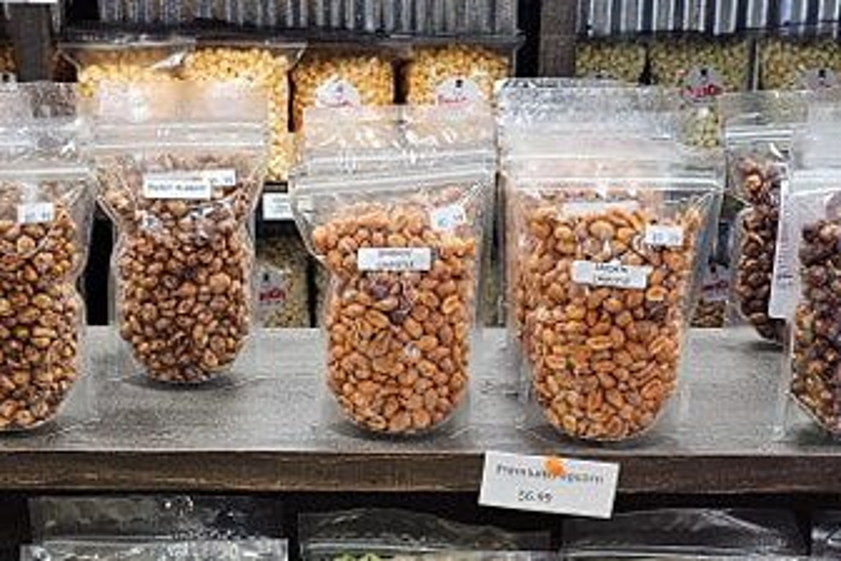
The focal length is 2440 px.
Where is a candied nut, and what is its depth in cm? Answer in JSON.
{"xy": [604, 309], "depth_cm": 137.1}
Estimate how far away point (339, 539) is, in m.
1.516
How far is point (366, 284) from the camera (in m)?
1.387
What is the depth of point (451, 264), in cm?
139.1
